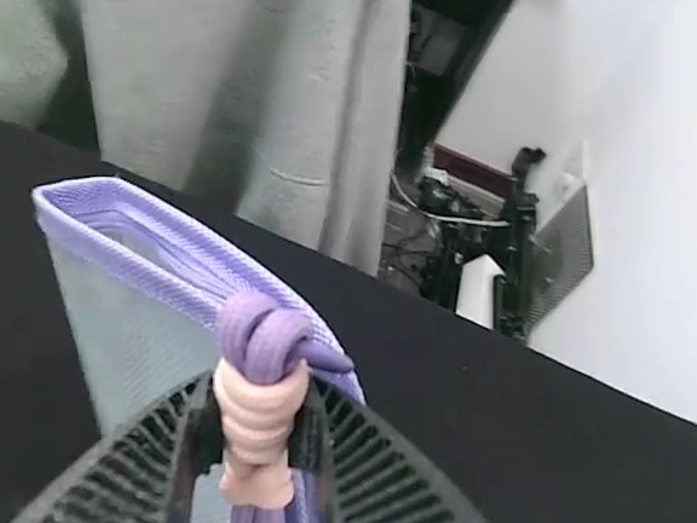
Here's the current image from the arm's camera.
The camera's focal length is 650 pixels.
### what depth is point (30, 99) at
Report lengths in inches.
about 26.3in

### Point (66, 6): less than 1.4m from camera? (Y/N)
Y

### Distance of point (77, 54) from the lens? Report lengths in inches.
about 26.5in

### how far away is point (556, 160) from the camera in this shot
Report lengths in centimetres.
about 163.6cm

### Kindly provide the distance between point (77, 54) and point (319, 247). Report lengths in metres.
about 0.357m

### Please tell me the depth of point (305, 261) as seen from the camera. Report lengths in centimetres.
about 53.8cm

